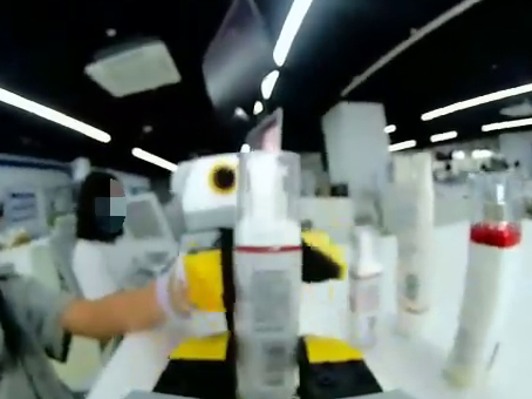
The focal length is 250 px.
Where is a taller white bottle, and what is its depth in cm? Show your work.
Position in the image: (268, 228)
Opposite edges: (236, 277), (300, 277)
Span in pixels = 300 - 236 = 64 px
True span ≈ 2.6 cm
Depth = focal length * true span / span in pixels = 250 * 2.6 / 64 = 10.2 cm
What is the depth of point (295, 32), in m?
1.979
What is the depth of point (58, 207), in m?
3.530
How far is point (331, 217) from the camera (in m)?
2.136
